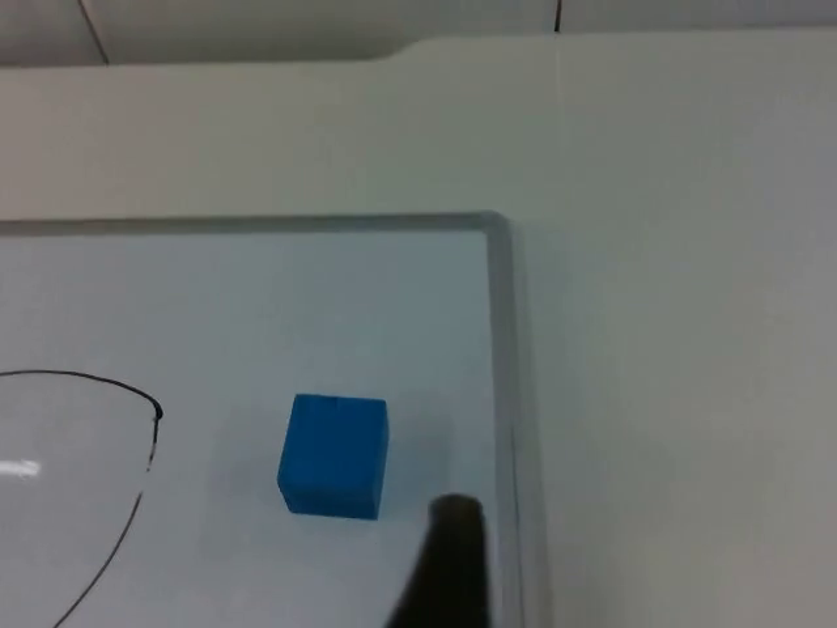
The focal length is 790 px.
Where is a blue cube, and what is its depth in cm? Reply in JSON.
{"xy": [335, 455], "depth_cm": 40.2}
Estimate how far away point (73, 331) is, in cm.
51.7
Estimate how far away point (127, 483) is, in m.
0.46
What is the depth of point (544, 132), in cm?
61.1
